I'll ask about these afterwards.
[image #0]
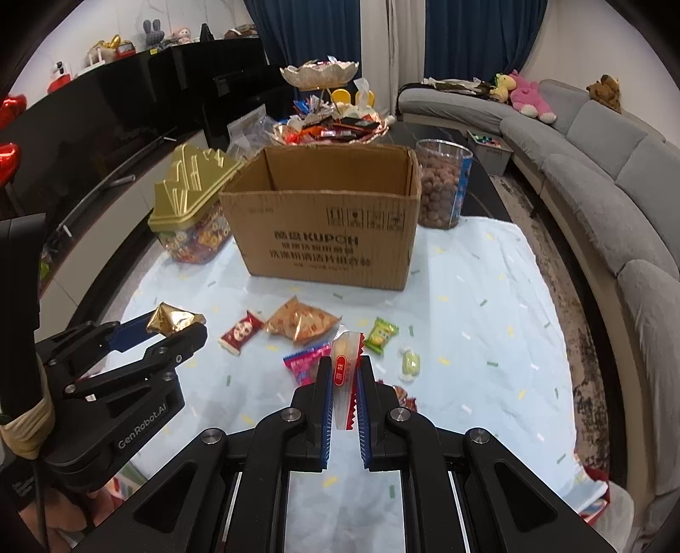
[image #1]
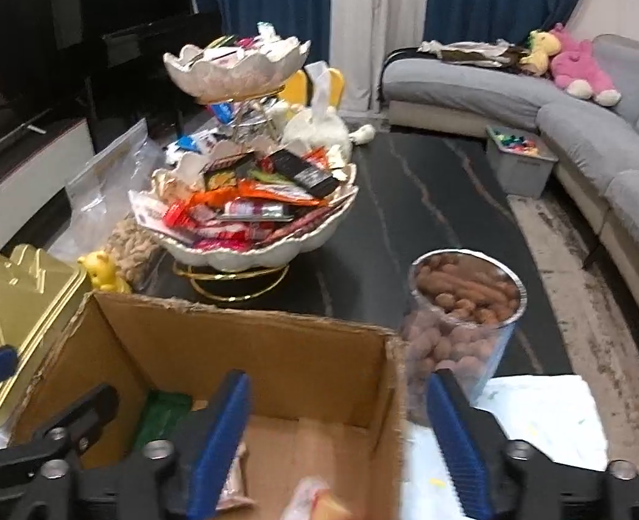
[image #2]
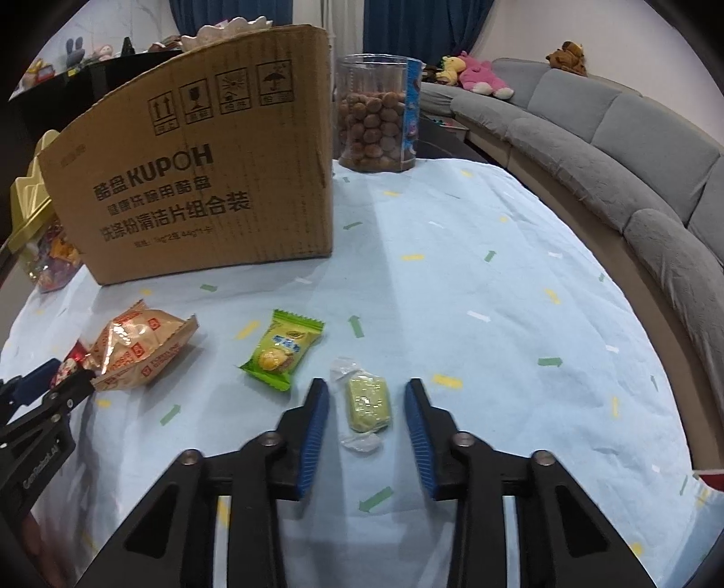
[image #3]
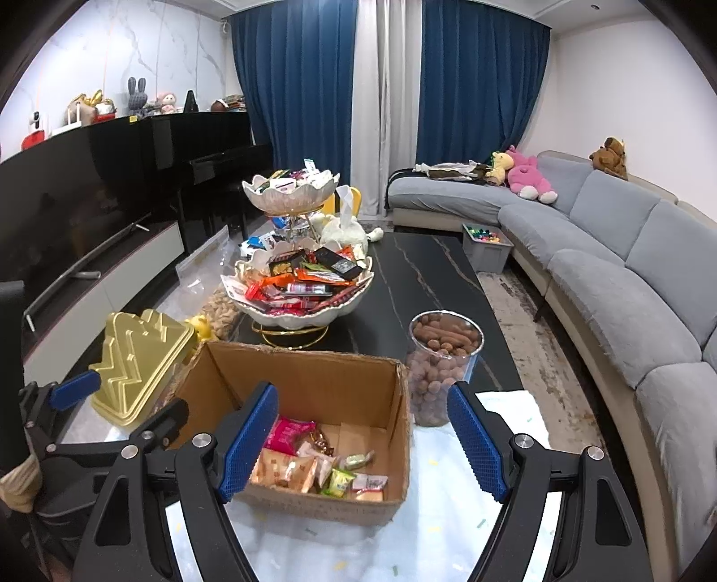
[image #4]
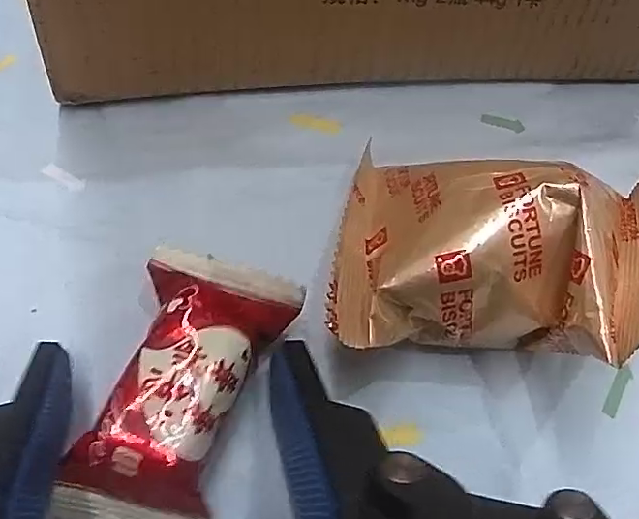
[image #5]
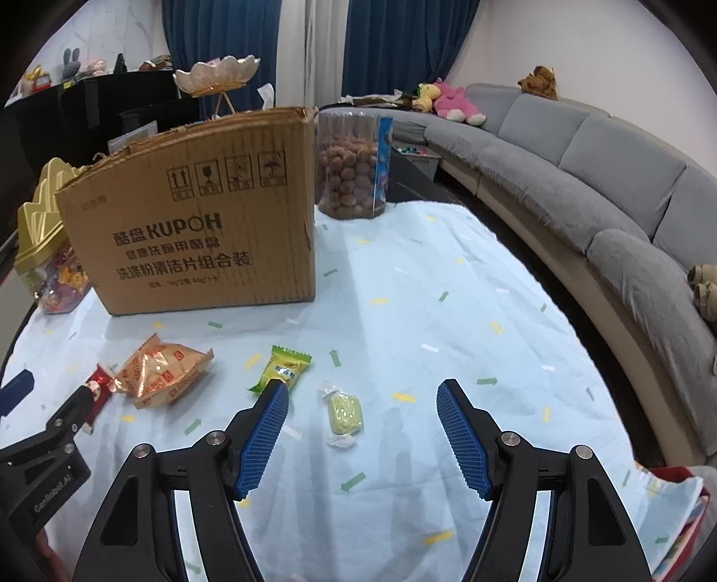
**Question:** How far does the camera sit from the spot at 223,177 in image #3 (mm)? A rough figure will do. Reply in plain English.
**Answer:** The range from the camera to the spot at 223,177 in image #3 is 1640mm.

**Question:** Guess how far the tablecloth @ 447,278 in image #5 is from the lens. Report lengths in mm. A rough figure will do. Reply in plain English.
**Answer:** The tablecloth @ 447,278 in image #5 sits 269mm from the camera.

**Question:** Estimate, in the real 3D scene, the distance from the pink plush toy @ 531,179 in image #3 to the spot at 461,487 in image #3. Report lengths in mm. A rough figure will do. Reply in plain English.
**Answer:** The straight-line distance between the pink plush toy @ 531,179 in image #3 and the spot at 461,487 in image #3 is 2194mm.

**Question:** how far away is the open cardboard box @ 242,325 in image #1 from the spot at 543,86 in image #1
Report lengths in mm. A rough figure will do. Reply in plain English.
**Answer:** From the spot at 543,86 in image #1 to the open cardboard box @ 242,325 in image #1 it is 1976mm.

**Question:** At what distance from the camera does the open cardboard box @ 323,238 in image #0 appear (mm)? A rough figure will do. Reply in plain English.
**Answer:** The camera is separated from the open cardboard box @ 323,238 in image #0 by 298mm.

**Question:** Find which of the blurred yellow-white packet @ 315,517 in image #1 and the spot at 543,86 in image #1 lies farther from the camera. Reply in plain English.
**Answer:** Of the blurred yellow-white packet @ 315,517 in image #1 and the spot at 543,86 in image #1, the one farther from the camera is the spot at 543,86 in image #1.

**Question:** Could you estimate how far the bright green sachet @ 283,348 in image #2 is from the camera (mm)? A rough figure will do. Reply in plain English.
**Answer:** From the lens, the bright green sachet @ 283,348 in image #2 is about 126mm away.

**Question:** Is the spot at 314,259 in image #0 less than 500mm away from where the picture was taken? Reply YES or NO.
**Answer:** YES

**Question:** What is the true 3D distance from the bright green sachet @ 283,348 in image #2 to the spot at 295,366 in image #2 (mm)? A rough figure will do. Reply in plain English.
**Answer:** From the bright green sachet @ 283,348 in image #2 to the spot at 295,366 in image #2 it is 13mm.

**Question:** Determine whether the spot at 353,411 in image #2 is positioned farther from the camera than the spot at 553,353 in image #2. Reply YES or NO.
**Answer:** NO

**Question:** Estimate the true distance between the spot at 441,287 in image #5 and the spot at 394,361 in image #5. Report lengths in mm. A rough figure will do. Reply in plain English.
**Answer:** The direct distance between the spot at 441,287 in image #5 and the spot at 394,361 in image #5 works out to 100mm.

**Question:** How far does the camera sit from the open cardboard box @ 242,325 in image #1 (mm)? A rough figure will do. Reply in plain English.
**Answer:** The photo places the open cardboard box @ 242,325 in image #1 at a depth of 242mm.

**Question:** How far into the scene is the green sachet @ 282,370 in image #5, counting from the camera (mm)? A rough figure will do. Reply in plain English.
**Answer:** From where the picture was taken, the green sachet @ 282,370 in image #5 is about 171mm away.

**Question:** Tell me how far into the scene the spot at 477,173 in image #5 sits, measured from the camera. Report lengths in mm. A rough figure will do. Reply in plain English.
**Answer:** From where the picture was taken, the spot at 477,173 in image #5 is about 1106mm away.

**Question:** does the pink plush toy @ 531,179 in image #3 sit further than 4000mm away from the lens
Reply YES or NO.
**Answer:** NO

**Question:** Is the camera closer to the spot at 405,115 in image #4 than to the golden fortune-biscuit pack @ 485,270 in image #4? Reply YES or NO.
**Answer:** NO

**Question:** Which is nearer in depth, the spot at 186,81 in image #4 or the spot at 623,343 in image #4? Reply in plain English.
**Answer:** Of the spot at 186,81 in image #4 and the spot at 623,343 in image #4, the camera is closer to the spot at 623,343 in image #4.

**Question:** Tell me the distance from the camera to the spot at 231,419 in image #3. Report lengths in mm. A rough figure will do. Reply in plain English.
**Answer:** From where the picture was taken, the spot at 231,419 in image #3 is about 92mm away.

